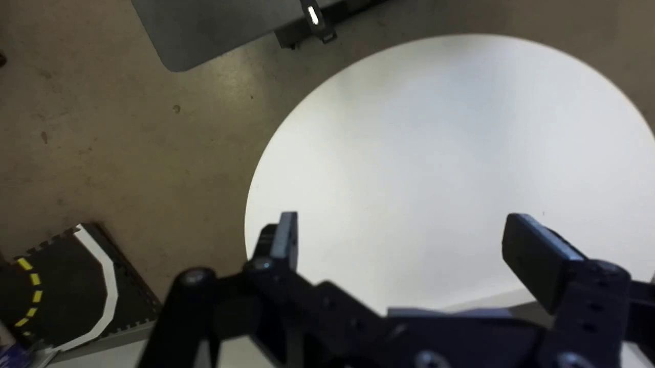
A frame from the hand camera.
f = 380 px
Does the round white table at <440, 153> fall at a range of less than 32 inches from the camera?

Yes.

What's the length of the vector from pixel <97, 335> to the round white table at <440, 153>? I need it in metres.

2.097 metres.

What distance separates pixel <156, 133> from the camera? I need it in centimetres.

150.6 centimetres.

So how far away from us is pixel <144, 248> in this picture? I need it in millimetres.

1728 millimetres.

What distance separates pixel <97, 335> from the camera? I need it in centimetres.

189.1 centimetres.

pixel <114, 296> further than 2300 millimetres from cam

No.

